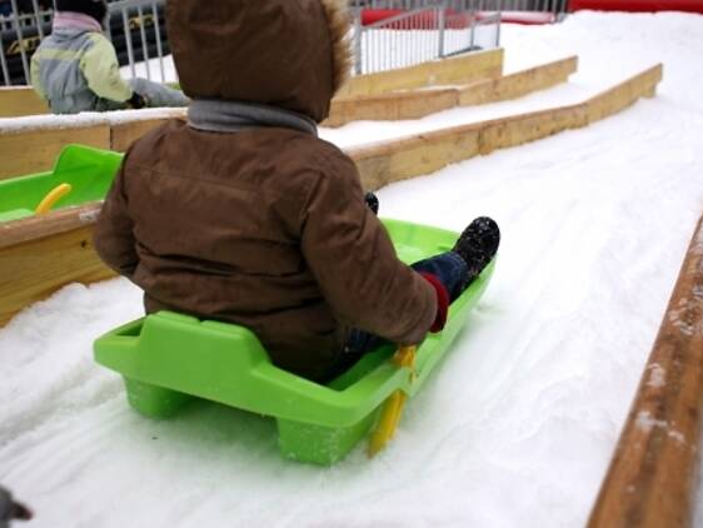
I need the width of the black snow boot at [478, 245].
0.08 metres
